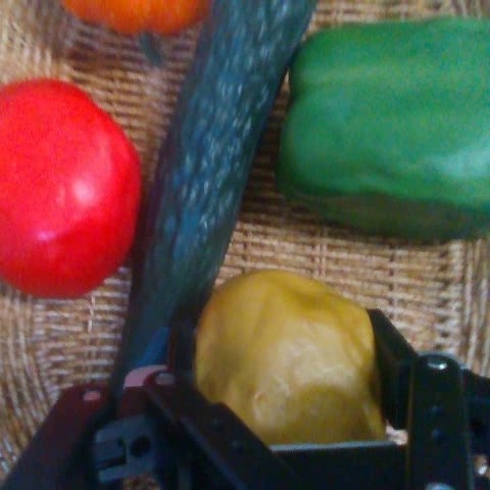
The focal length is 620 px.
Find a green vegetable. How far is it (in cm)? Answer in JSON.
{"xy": [384, 153], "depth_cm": 19.1}
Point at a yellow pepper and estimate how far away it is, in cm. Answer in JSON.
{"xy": [319, 349], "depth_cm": 15.7}
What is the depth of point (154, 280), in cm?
21.8
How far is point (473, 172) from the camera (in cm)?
18.3
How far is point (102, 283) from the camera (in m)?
0.237
